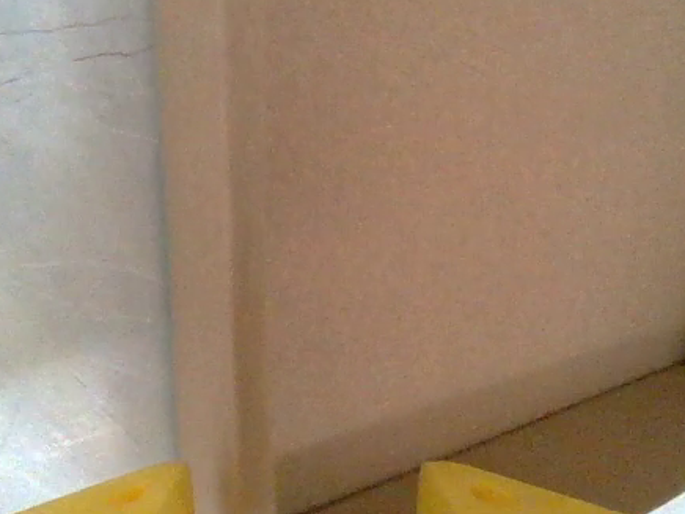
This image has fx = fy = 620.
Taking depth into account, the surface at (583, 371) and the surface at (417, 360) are 7.3 centimetres apart.
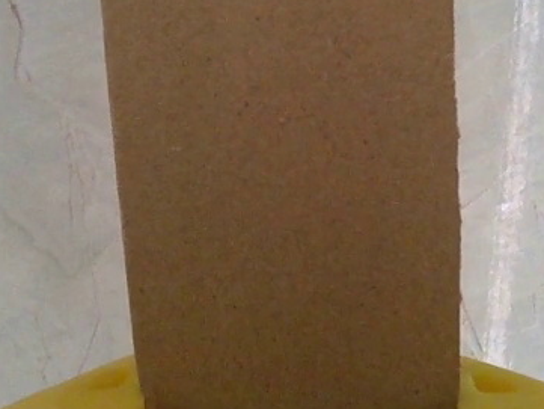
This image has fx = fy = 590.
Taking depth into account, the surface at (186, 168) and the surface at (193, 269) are 1.2 centimetres apart.
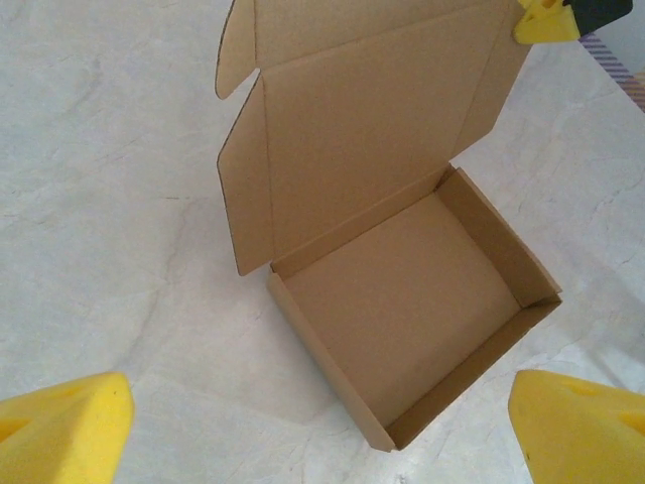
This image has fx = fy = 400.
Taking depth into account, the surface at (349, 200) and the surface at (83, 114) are 22.3 centimetres apart.
